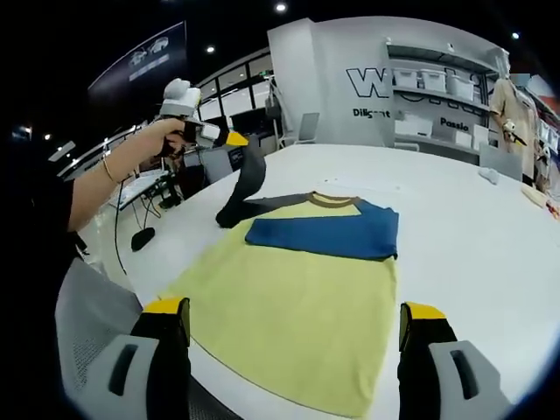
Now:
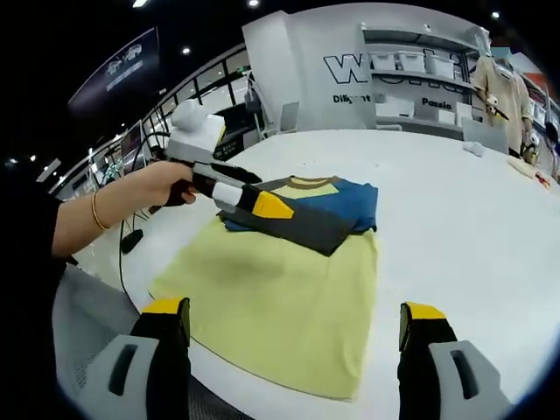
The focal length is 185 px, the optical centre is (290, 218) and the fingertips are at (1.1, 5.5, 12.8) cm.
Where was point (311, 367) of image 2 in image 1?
[326, 387]
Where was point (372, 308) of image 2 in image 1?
[388, 335]
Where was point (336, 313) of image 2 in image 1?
[353, 337]
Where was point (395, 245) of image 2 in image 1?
[414, 271]
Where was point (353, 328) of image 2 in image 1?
[369, 354]
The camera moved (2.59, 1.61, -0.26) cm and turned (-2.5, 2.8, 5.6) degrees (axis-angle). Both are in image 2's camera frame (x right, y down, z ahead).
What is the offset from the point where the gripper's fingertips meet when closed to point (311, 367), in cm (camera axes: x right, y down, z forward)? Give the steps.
In image 1: (326, 387)
Lens distortion: too large to triangulate
Depth by eye ≈ 14.1 cm
Right of the camera ≈ 2.1 cm
Down from the camera ≈ 14.9 cm
From the fingertips = (right, down, depth) - fingertips = (2.1, 14.9, 14.1) - (1.1, 5.5, 12.8) = (1.0, 9.4, 1.3) cm
Is that point where the fingertips would close? no
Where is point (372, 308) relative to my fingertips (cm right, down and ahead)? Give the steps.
In image 1: (388, 335)
Lens distortion: too large to triangulate
Depth by eye ≈ 18.1 cm
Right of the camera ≈ 9.5 cm
Down from the camera ≈ 10.4 cm
From the fingertips = (right, down, depth) - fingertips = (9.5, 10.4, 18.1) - (1.1, 5.5, 12.8) = (8.4, 4.9, 5.3) cm
Is that point where the fingertips would close? no
